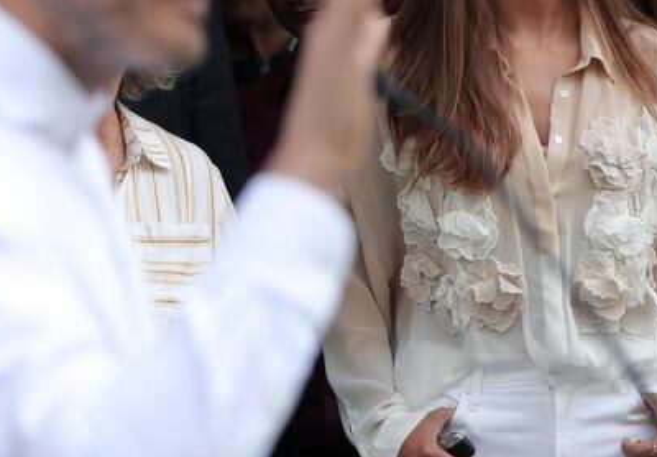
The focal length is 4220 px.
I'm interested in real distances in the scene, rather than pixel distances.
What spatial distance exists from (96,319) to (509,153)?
11.2 ft

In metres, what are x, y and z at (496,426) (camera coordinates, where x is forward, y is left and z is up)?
(6.13, -0.24, -0.29)

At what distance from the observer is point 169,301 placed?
583cm

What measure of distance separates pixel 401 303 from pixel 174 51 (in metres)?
3.75

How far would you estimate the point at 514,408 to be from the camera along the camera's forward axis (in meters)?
6.14

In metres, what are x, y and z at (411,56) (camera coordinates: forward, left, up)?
(6.55, -0.13, 0.27)

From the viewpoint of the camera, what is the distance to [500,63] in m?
6.44

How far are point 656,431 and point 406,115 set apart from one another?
0.62 metres

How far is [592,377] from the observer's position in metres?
6.17

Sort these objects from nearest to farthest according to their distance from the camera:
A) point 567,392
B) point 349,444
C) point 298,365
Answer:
point 298,365
point 567,392
point 349,444

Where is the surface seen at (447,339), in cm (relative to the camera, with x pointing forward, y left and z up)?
(630, -18, -17)

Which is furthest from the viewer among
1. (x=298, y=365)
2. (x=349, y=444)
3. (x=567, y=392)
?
(x=349, y=444)

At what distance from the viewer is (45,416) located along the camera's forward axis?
8.36 ft

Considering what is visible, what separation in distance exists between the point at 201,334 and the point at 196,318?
2 centimetres

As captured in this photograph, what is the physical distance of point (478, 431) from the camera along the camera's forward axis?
6.15 meters

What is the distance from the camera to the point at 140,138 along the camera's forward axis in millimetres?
6180

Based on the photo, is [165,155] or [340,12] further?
[165,155]

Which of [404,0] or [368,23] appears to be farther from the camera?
[404,0]

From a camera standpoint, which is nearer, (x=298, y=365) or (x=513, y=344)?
(x=298, y=365)

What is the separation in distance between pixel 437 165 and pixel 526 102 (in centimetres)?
18

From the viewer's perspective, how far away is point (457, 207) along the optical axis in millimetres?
6287

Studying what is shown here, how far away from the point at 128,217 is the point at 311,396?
1481mm

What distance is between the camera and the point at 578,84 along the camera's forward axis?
6.44 m
